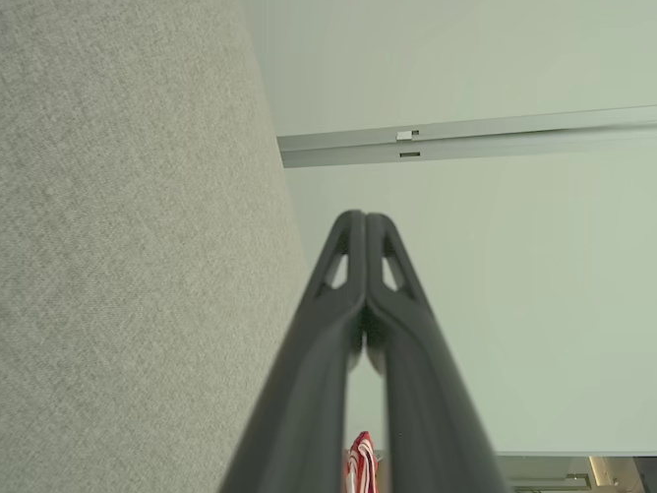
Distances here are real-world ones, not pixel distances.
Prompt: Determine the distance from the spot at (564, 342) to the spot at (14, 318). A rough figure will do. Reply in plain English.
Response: Best guess: 106 cm.

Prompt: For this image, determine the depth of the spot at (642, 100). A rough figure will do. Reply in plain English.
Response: I'd say 67 cm.

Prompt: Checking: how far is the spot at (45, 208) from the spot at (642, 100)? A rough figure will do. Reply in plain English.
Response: Around 78 cm, point to point.

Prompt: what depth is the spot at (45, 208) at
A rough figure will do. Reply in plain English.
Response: Maybe 17 cm.

